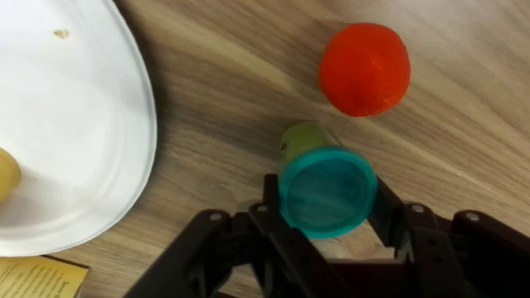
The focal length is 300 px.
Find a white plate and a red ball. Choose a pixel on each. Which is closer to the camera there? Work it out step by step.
White plate: pixel (74, 124), depth ~ 18.0 cm
Red ball: pixel (364, 69), depth ~ 12.8 cm
Depths: 12.8 < 18.0
Closer to the camera: red ball
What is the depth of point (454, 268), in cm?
8.4
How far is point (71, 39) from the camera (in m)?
0.16
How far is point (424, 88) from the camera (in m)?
0.18
